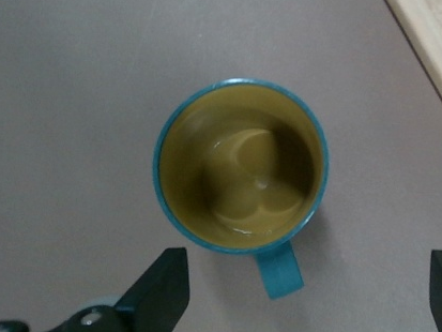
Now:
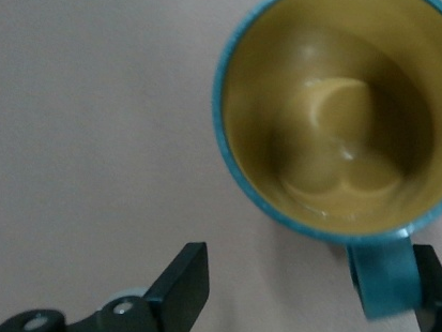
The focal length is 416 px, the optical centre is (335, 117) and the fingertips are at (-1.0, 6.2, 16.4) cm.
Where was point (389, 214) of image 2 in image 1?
[285, 229]
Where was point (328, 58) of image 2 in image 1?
[236, 120]
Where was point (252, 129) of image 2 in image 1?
[185, 179]
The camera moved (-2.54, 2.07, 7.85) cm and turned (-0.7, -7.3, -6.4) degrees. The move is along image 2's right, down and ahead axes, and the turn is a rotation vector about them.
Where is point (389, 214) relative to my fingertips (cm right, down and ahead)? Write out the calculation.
Same point in image 1: (285, 229)
Lens distortion: small
With the camera's turn undone = (285, 229) rotated by (0.7, 7.3, 6.4) degrees = (326, 219)
Parallax in x = 326 - 389 = -63 px
Pixels from centre = 326 - 335 = -9 px
Depth = (focal length · move right - pixels from centre · move ahead) / parallax = (416 · (-2.54) - (-9) · 7.85) / (-63) = (-1056.64 - (-70.65)) / (-63) = -985.99 / (-63) = 15.7 cm
Right of the camera = (x - centre x) · depth / focal length = (389 - 335) · 15.7 / 416 = 2.0 cm
Down from the camera = (y - centre y) · depth / focal length = (214 - 117) · 15.7 / 416 = 3.7 cm
Offset = (right, down, depth) - fingertips = (2.0, 3.7, 15.7) - (-1.0, 6.2, 16.4) = (3.0, -2.5, -0.7) cm
Is that point where the fingertips would close? no
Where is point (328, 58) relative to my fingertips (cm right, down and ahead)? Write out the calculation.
Same point in image 1: (236, 120)
Lens distortion: small
With the camera's turn undone = (236, 120) rotated by (0.7, 7.3, 6.4) degrees = (291, 107)
Parallax in y = 107 - 58 = 49 px
Pixels from centre = 107 - 117 = -10 px
Depth = (focal length · move down - pixels from centre · move ahead) / parallax = (416 · 2.07 - (-10) · 7.85) / 49 = (861.12 - (-78.5)) / 49 = 939.62 / 49 = 19.2 cm
Right of the camera = (x - centre x) · depth / focal length = (328 - 335) · 19.2 / 416 = -0.3 cm
Down from the camera = (y - centre y) · depth / focal length = (58 - 117) · 19.2 / 416 = -2.7 cm
Offset = (right, down, depth) - fingertips = (-0.3, -2.7, 19.2) - (-1.0, 6.2, 16.4) = (0.7, -8.9, 2.8) cm
Is that point where the fingertips would close? no
